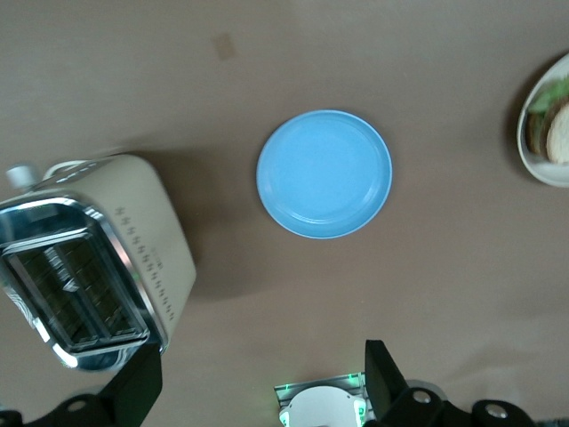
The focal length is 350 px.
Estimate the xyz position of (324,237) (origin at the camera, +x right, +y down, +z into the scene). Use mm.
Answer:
(60, 33, 552)

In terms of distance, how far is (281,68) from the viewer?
469 mm

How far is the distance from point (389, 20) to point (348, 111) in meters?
0.125

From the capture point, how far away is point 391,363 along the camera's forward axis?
12.6 cm

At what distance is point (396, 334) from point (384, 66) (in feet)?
1.593

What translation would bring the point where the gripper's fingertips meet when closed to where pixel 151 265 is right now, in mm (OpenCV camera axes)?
(-160, -2, 266)

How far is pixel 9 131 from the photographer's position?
49.9 centimetres

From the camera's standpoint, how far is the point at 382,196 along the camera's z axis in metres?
0.526

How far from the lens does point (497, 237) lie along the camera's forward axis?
1.908 ft

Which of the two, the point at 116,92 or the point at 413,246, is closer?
the point at 116,92

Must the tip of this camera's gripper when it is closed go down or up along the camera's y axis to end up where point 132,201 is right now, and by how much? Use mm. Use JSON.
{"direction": "up", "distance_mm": 82}

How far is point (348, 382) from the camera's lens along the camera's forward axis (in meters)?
0.721

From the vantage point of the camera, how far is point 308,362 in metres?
0.696

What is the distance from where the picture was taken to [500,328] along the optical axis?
66.4cm

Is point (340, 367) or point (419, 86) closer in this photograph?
point (419, 86)

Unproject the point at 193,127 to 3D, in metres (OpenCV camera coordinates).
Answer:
(-0.137, -0.130, 0.500)

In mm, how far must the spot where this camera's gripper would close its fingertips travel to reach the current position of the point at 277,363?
582

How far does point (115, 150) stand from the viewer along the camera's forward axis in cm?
51.3

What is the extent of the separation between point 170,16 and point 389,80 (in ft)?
0.996

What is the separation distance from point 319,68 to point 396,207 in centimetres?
24.6

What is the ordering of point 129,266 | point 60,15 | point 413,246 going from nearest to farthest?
point 129,266 → point 60,15 → point 413,246

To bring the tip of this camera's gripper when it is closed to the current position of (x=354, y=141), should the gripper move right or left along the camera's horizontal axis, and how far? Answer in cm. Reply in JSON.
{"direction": "right", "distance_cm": 10.8}

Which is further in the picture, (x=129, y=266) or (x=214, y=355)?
(x=214, y=355)

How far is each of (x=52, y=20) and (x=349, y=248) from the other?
532 millimetres

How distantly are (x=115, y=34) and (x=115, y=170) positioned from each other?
0.181m

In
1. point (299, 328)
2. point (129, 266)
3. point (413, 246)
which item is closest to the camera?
point (129, 266)

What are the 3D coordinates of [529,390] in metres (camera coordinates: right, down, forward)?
(0.522, 0.373, 0.737)
